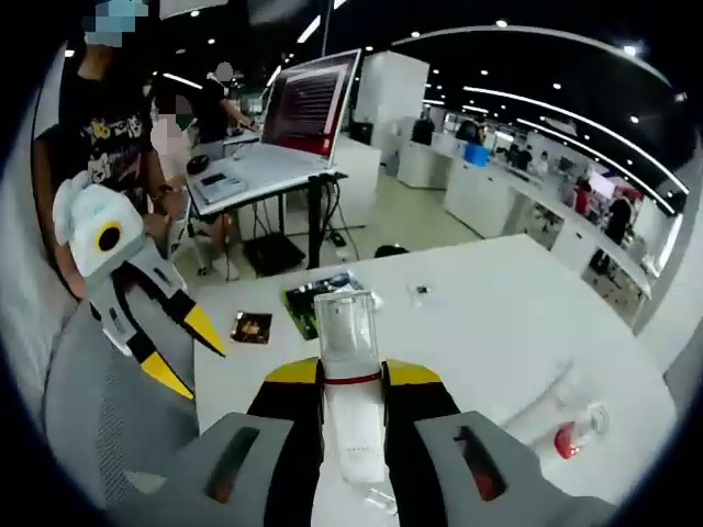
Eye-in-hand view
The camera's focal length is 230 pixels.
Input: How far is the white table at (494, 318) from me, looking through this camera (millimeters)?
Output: ~405 millimeters
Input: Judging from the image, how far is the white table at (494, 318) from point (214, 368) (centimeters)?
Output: ~51.1 centimeters
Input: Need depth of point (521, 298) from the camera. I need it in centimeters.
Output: ~46.7 centimeters
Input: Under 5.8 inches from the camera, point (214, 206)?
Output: No
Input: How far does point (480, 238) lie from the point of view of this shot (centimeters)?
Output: ~244.1 centimeters
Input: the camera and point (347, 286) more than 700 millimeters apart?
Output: No
